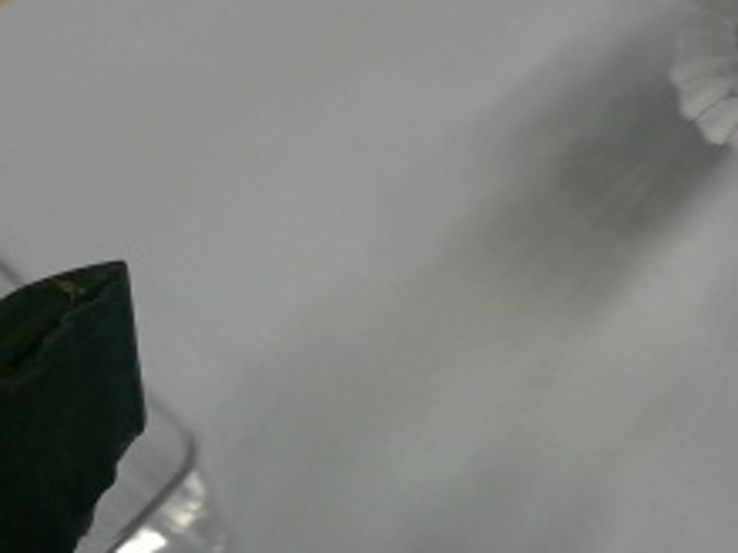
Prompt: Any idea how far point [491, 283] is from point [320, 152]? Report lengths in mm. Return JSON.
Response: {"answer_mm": 104}

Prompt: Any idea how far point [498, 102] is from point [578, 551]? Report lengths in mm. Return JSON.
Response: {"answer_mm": 221}

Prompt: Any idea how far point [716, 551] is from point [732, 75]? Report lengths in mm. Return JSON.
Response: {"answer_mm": 158}

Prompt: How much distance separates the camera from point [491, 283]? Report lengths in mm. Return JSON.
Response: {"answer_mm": 301}

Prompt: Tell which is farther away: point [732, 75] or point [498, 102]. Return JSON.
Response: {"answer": "point [498, 102]"}

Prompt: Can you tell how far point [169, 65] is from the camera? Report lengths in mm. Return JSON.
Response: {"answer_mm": 375}

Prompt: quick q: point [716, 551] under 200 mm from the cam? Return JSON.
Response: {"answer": false}

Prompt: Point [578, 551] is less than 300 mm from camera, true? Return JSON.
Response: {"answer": true}

